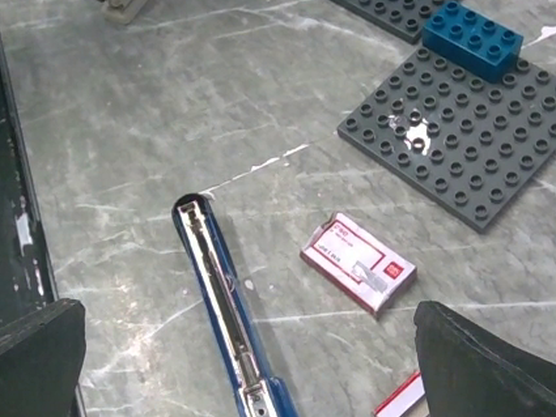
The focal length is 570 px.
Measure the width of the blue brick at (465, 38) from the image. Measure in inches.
About 1.4 inches across.

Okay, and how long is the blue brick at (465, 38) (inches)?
My estimate is 2.7 inches.

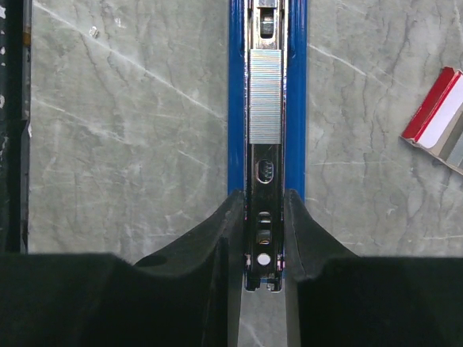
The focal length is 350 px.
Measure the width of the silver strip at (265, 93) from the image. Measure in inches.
About 0.5 inches across.

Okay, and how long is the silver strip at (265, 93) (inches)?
My estimate is 1.3 inches.

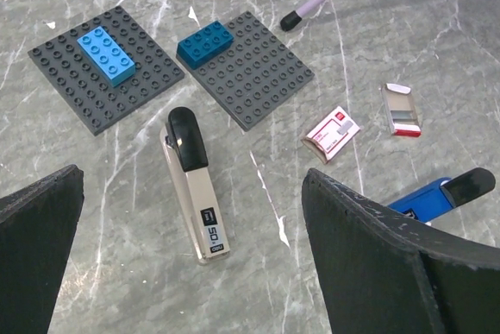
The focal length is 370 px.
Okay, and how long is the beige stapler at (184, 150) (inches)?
My estimate is 5.7 inches.

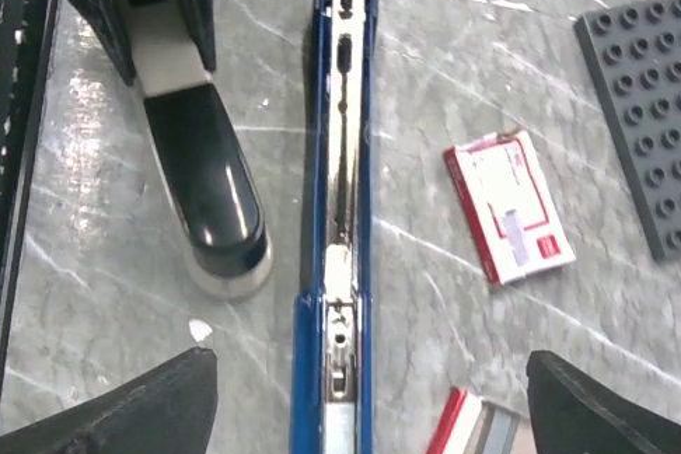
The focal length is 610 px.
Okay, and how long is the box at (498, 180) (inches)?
My estimate is 2.6 inches.

